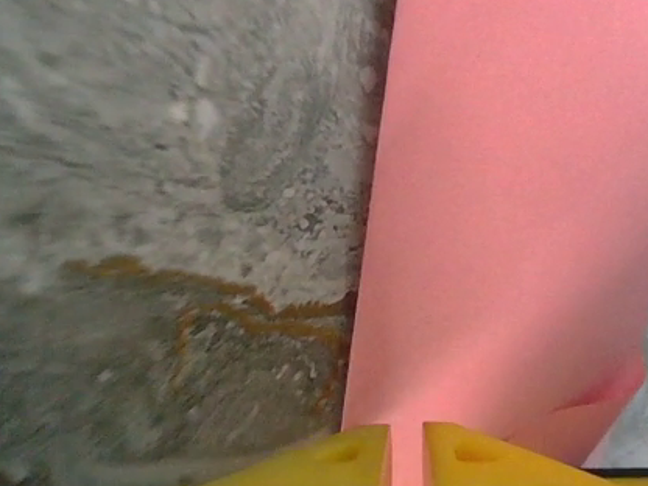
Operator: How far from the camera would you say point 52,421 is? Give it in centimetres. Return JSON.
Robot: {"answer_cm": 7.0}
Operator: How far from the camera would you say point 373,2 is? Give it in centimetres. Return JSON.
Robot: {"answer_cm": 7.0}
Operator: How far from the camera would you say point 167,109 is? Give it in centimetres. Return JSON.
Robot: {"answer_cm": 6.3}
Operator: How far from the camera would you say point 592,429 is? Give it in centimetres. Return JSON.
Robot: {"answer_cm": 15.4}
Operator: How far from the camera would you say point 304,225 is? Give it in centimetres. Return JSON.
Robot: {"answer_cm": 7.8}
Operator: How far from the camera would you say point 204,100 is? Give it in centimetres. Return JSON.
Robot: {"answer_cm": 6.4}
